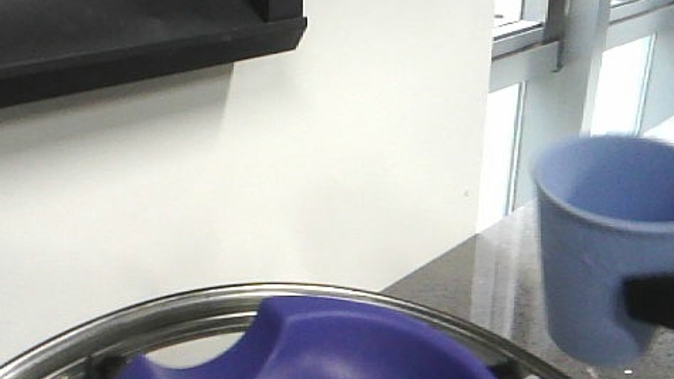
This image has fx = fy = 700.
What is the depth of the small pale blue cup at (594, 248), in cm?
36.1
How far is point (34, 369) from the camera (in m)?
0.18
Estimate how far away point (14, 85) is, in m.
0.35
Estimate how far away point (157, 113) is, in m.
0.49
